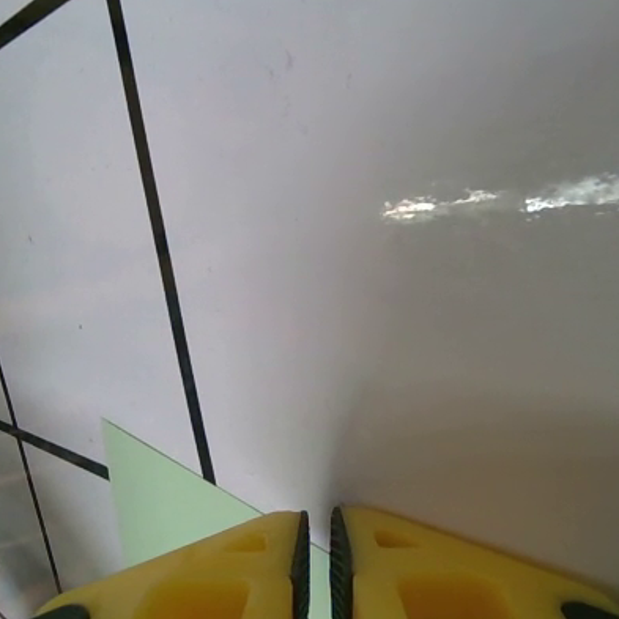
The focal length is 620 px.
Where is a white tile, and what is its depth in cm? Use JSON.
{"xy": [46, 174], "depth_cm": 13.0}
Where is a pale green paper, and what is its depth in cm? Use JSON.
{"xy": [169, 507], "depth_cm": 13.1}
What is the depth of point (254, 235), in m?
0.090
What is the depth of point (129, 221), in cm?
11.1
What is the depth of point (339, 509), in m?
0.087
